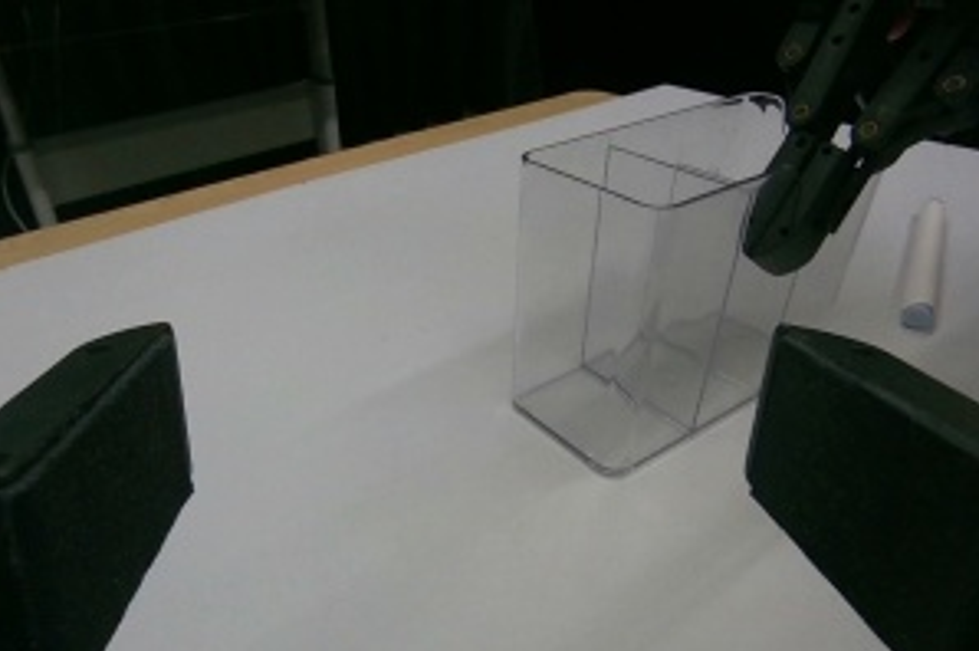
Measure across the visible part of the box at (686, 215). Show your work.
Actual size ≈ 15.8 cm
Edge pixels: (529, 415), (776, 103)
Size in pixels = √((776 - 529)² + (415 - 103)²) = 398 px
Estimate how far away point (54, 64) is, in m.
1.72
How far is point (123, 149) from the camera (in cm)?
169.8
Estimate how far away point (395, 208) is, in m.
0.48
